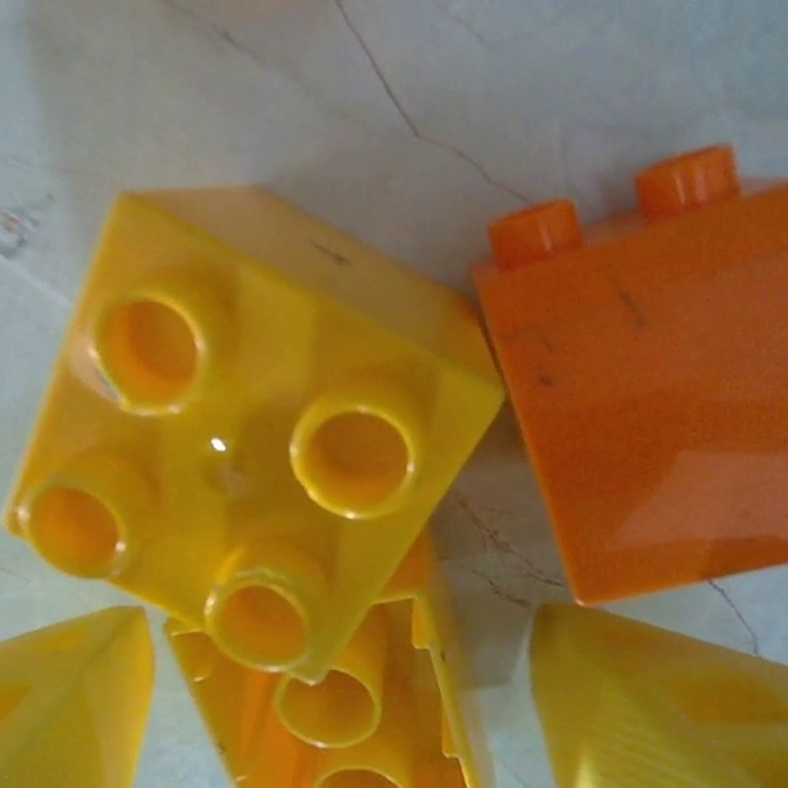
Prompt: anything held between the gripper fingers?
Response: No, nothing gripped

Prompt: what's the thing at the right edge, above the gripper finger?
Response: An orange toy brick

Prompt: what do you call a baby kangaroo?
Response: A joey

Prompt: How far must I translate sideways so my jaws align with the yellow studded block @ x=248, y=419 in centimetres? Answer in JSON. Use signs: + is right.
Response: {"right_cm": -0.7}

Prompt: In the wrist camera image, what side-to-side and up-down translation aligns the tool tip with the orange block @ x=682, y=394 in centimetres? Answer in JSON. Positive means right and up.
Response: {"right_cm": 2.9, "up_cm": 4.8}

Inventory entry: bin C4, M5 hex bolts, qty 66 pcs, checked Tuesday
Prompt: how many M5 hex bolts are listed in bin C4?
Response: 66 pcs

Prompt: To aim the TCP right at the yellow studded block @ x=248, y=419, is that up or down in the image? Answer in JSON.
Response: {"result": "up"}

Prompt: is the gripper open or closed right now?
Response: The gripper is open.

